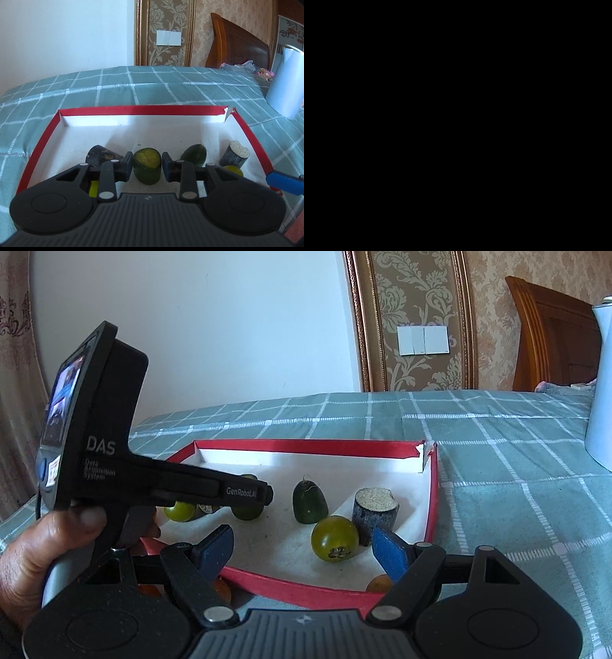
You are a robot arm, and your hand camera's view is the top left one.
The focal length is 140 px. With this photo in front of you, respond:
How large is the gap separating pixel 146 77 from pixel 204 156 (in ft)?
1.041

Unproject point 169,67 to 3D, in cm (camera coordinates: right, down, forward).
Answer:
(8.2, -20.1, 50.9)

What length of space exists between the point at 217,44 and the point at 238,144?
0.965m

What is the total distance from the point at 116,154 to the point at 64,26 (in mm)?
692

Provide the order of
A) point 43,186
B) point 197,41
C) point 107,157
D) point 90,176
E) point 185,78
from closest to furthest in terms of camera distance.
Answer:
1. point 43,186
2. point 90,176
3. point 107,157
4. point 185,78
5. point 197,41

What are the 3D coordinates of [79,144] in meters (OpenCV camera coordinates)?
(-0.104, 0.037, 0.194)

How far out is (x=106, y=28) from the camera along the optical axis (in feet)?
1.931

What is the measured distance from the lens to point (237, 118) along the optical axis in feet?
0.717

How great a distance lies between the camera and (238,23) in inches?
37.06

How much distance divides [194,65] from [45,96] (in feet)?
3.186

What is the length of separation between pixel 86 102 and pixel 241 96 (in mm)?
431

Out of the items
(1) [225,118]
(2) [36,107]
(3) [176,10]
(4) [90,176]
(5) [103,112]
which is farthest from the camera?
(3) [176,10]

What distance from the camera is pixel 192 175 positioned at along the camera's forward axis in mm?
79

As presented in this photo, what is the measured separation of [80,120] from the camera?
222 mm

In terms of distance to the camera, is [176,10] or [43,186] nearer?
[43,186]

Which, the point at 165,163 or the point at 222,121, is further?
the point at 222,121

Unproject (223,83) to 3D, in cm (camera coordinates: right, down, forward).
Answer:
(26.2, -12.7, 43.2)

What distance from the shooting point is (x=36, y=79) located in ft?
1.797

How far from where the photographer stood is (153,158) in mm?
131

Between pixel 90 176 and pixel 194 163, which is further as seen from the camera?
pixel 194 163

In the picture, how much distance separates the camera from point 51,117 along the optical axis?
24.5 centimetres

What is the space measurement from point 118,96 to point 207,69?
424 millimetres

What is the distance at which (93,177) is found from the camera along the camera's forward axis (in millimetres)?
89
